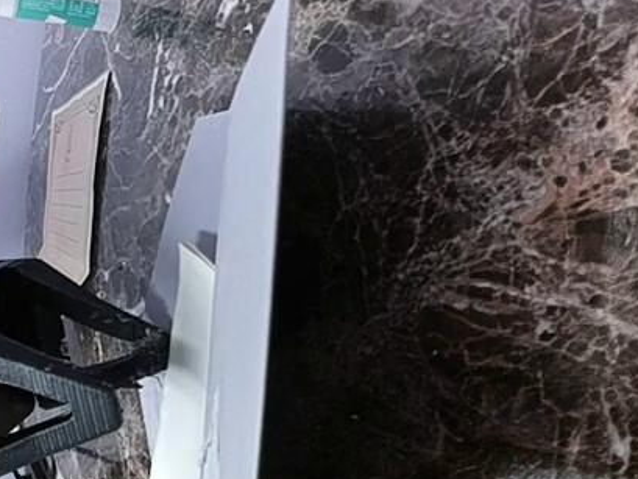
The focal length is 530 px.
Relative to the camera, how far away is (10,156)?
587 millimetres

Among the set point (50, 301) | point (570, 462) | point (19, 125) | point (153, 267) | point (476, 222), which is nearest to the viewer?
point (570, 462)

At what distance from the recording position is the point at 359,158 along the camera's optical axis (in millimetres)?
128

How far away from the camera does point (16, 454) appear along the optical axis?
5.70 inches

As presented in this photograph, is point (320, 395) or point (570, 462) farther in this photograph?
point (320, 395)

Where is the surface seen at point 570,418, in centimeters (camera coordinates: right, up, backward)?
(4.4, -2.9, -8.2)

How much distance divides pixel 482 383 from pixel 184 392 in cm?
11.3

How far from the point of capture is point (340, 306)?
0.427 feet

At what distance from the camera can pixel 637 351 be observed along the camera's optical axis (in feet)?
0.24

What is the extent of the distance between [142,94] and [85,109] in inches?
4.68

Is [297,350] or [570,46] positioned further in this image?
[297,350]

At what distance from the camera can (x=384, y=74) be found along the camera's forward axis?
0.12m

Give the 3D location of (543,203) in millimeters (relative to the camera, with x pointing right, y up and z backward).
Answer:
(40, 7, -90)

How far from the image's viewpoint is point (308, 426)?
13.6 cm

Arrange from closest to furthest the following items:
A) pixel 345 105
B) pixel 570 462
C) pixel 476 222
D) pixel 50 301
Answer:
pixel 570 462
pixel 476 222
pixel 345 105
pixel 50 301

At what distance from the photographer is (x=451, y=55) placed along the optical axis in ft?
0.35

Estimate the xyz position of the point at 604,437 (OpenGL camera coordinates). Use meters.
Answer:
(0.048, -0.031, -0.076)

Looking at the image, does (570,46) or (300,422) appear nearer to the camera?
(570,46)

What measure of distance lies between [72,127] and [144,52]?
0.15m

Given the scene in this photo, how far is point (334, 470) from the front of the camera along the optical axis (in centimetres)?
12.7

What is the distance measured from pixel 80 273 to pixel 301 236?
0.23m

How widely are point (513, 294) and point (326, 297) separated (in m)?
0.05

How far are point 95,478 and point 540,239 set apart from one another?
312 millimetres
